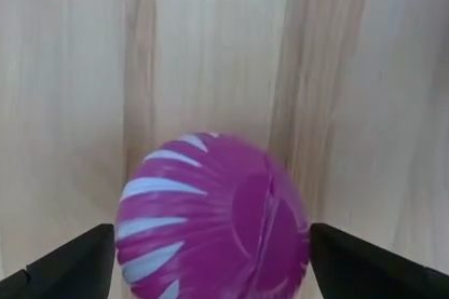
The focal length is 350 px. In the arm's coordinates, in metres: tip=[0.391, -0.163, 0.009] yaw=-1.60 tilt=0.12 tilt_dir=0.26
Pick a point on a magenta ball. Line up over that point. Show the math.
Magenta ball: pixel (214, 239)
Where the gripper would land: (215, 242)
Error right in the picture: about -0.002 m
Error up in the picture: about 0.013 m
Picture right, in the arm's axes = (cos(yaw), sin(yaw)) = (cos(-1.60), sin(-1.60)) = (-0.029, -1.000)
Picture up, in the arm's axes = (-sin(yaw), cos(yaw)) = (1.000, -0.029)
Move = error right * picture right + error up * picture up = -0.002 * (-0.029, -1.000) + 0.013 * (1.000, -0.029) = (0.013, 0.002) m
Target = tip + move = (0.391, -0.163) + (0.013, 0.002) = (0.404, -0.161) m
Distance to move = sqrt(0.013^2 + 0.002^2) = 0.013 m
Lined up before moving (within 0.02 m)? 0.013 < 0.02, so yes
